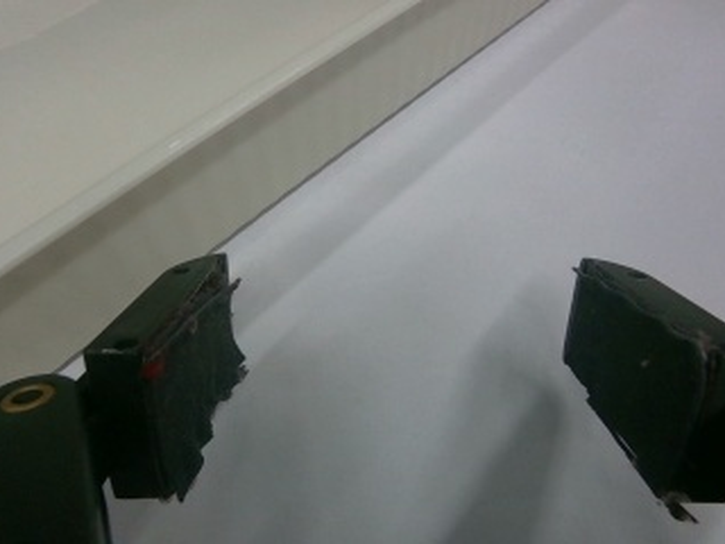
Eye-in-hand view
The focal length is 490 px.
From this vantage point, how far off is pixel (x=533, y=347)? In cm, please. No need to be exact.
11 cm
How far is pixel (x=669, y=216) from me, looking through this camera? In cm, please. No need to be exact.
13 cm
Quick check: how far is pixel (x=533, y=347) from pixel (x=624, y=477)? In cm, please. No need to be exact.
3 cm
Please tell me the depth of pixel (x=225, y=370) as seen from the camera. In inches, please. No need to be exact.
3 in
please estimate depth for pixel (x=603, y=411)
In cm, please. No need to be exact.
8 cm
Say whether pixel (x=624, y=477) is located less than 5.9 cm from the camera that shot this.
no
